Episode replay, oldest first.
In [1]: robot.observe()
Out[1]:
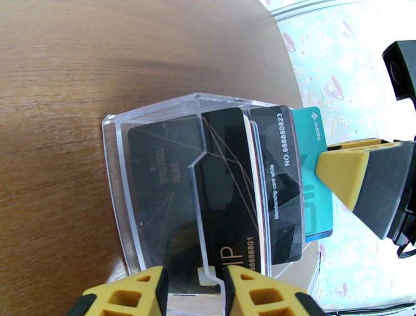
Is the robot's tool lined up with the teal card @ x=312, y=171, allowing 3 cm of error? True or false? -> false
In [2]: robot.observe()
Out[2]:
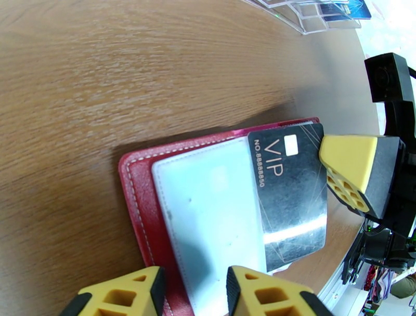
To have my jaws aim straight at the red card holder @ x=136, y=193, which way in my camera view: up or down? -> up
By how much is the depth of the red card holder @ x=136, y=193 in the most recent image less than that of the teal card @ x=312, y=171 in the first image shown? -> 4.4 cm
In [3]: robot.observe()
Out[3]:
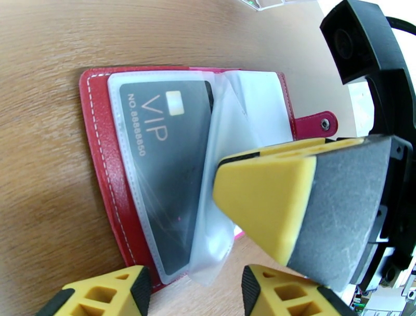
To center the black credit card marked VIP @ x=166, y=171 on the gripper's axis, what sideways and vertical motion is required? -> left by 1.6 cm, up by 3.8 cm
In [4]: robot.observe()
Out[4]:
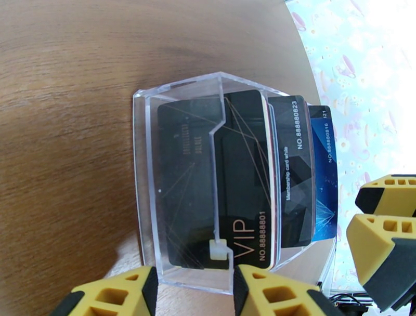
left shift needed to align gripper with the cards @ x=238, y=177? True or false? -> false
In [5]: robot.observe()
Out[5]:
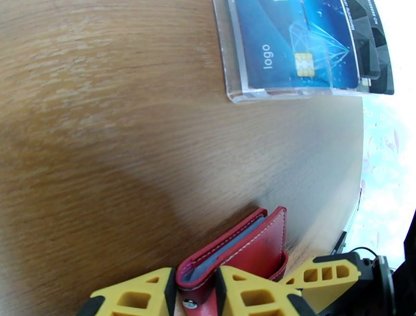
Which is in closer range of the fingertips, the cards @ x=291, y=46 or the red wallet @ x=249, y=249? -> the red wallet
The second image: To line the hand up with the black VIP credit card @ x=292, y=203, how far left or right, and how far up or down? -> right by 5.2 cm, up by 1.0 cm
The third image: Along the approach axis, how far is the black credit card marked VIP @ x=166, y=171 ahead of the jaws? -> 2.5 cm
